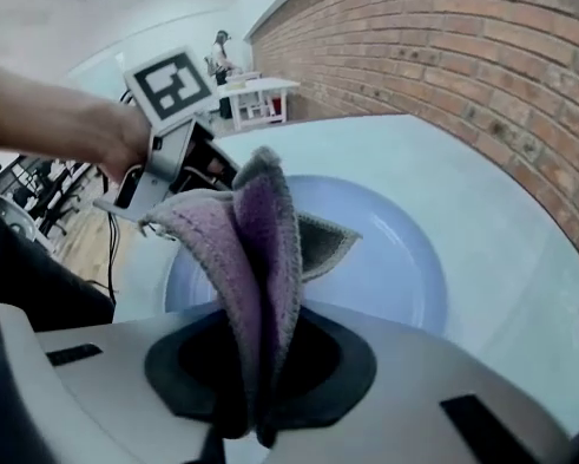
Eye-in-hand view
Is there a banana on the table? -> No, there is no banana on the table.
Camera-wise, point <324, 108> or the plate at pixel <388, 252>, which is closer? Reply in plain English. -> The plate at pixel <388, 252> is closest.
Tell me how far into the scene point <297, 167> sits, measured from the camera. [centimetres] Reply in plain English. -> It's about 30.7 centimetres away.
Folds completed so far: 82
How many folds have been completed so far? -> 82 folds
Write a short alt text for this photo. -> A gripper holds a purple and grey cloth over a blue plate on a pale table beside a brick wall.
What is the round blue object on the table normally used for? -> Serving or holding food
